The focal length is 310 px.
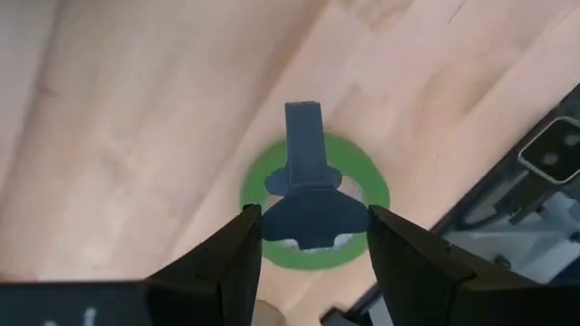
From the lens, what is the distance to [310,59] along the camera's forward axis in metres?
0.216

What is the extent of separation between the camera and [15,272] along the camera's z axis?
0.277m

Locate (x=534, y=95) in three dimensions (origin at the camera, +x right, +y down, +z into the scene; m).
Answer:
(0.189, -0.052, 0.242)

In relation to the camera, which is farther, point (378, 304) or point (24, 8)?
point (378, 304)

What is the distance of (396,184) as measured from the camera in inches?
10.55

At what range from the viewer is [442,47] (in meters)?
0.220

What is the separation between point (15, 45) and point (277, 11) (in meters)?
0.167

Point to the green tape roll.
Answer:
(266, 184)

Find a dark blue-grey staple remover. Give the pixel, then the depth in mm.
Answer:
[309,199], 101 mm

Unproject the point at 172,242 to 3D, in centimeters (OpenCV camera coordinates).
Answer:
(-10.5, 7.1, 27.6)

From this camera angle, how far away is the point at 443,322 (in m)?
0.063

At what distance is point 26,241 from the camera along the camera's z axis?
0.263m

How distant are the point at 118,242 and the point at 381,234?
0.257m

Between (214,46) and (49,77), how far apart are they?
112 mm

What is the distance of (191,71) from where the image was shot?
8.35 inches

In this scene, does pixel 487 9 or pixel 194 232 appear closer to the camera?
pixel 487 9

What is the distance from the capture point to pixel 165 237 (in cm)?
27.3

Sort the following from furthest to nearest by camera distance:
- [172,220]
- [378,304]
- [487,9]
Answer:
[378,304], [172,220], [487,9]

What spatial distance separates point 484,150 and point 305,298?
220mm
